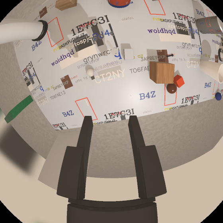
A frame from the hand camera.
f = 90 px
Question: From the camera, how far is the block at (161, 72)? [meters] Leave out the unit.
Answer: 0.195

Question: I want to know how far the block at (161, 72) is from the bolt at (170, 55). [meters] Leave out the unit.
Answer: 0.094

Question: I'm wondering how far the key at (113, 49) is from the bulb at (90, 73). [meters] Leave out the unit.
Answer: 0.099

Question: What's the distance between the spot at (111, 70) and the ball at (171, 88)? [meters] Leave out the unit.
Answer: 0.206

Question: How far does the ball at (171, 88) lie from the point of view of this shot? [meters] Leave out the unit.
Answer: 0.238

